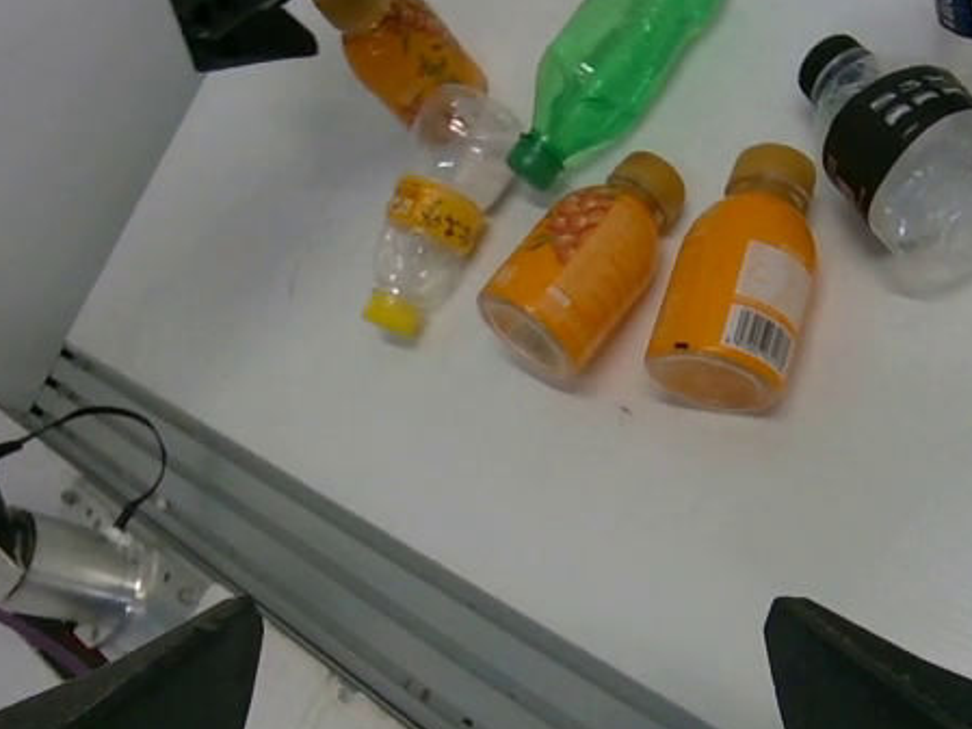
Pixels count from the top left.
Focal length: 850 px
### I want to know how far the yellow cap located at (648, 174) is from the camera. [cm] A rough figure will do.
I'd estimate 43 centimeters.

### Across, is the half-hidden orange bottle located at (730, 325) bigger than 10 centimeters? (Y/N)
N

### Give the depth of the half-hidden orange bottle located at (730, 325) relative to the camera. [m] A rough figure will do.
About 0.35 meters.

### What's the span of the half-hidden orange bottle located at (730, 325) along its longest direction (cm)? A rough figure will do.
It's about 12 centimeters long.

